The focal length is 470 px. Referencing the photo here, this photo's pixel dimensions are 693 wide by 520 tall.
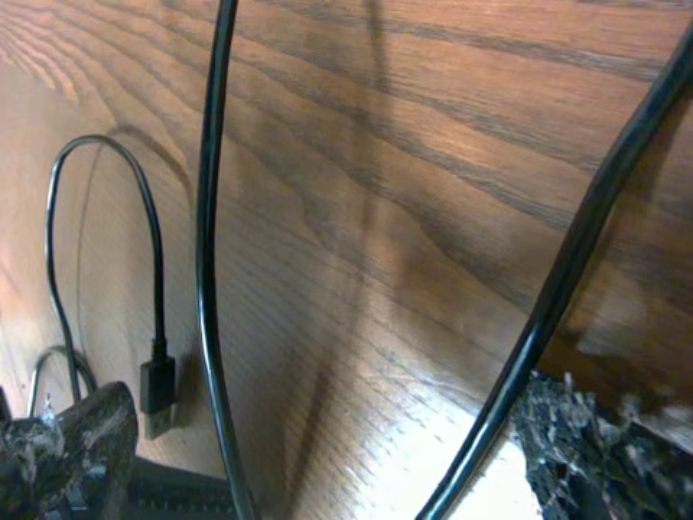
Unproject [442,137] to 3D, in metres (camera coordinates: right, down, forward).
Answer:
(0.023, -0.029, 0.112)

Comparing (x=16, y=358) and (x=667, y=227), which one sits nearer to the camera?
(x=667, y=227)

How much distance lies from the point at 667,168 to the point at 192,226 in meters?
0.161

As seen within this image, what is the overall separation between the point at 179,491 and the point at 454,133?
132 mm

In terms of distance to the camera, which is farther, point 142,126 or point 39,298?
point 39,298

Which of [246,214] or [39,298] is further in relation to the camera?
[39,298]

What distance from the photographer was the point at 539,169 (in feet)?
0.317

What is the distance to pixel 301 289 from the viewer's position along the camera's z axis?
0.472 ft

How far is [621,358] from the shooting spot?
3.38 inches

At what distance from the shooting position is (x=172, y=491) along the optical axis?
143 millimetres

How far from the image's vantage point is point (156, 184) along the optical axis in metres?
0.213

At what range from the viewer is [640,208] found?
0.278 ft

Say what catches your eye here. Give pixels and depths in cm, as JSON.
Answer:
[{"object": "small plug", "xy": [158, 389], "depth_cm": 18.6}]

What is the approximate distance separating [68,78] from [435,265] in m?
0.321

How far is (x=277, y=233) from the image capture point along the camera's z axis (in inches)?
6.00

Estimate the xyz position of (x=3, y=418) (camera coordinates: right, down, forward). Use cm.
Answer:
(-12.3, 5.7, 16.0)

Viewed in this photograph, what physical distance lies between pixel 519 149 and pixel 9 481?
0.104 m

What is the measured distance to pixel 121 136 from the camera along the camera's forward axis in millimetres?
244
